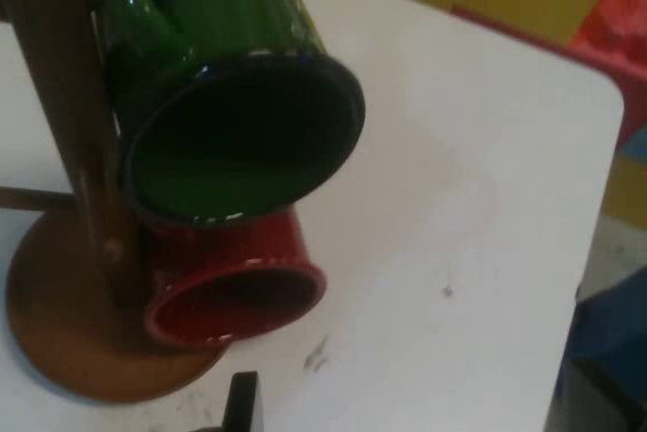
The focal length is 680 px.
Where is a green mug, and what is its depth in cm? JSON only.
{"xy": [237, 113], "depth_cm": 28.7}
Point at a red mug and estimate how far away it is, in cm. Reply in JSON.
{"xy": [235, 281], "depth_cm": 42.2}
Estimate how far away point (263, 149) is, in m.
0.284
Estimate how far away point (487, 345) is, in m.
0.459
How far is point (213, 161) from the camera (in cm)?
28.0
